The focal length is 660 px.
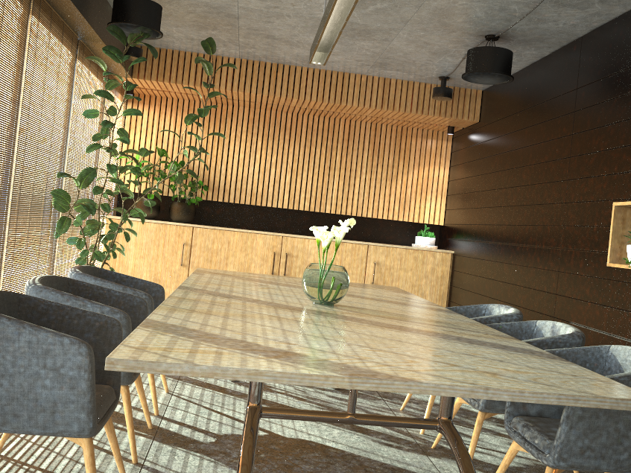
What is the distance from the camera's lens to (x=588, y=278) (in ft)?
18.9

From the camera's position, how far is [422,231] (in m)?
9.85

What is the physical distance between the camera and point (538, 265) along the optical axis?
6.74 m

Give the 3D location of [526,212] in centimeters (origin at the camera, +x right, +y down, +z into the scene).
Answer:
(229, -26, 716)

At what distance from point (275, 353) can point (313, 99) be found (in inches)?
265

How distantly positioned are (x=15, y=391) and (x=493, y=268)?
6.22 m

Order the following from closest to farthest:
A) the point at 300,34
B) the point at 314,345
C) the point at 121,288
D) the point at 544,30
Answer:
1. the point at 314,345
2. the point at 121,288
3. the point at 544,30
4. the point at 300,34

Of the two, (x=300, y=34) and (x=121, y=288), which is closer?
(x=121, y=288)

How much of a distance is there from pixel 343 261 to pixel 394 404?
397 cm

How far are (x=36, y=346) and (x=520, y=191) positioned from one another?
5.88 m

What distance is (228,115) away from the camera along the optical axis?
970 centimetres

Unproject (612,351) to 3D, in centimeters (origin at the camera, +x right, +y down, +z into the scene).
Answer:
(159, 62, 354)

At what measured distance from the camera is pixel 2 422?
8.94ft

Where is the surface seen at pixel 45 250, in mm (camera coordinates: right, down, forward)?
(-2611, 136, 6401)

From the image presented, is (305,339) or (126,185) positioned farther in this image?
(126,185)

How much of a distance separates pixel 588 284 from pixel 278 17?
155 inches

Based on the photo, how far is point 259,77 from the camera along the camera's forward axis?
28.3 feet

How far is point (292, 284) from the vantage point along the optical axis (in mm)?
5167

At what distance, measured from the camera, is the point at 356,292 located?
5097mm

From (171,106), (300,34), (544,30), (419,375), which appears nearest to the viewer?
(419,375)

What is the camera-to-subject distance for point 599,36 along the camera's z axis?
5964 mm

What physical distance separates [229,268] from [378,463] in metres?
5.42

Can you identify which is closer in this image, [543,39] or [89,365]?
[89,365]
